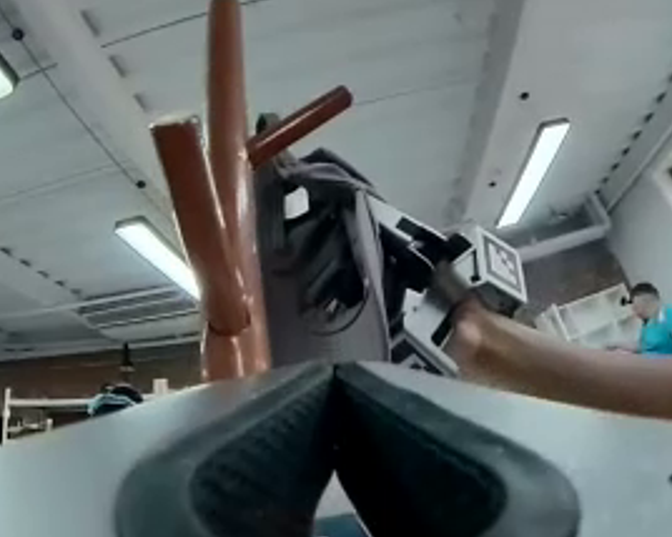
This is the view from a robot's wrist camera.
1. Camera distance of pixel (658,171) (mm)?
2768 mm
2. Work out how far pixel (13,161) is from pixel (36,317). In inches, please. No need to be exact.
98 in
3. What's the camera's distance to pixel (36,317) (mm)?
3464 mm
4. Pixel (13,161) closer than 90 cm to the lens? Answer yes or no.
No
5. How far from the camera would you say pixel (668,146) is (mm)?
2505 mm
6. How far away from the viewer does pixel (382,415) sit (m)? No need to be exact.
0.11 m
